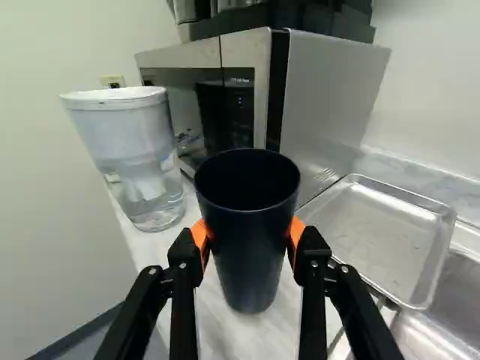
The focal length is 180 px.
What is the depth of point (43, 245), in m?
0.650
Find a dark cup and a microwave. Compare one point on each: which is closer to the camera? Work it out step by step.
Dark cup: at (247, 187), depth ≈ 17.6 cm
Microwave: at (292, 93), depth ≈ 21.6 cm
Depths: 17.6 < 21.6
Closer: dark cup
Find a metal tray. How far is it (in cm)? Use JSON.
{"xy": [382, 229], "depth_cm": 37.0}
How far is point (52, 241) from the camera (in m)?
0.662
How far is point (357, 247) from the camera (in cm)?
33.3
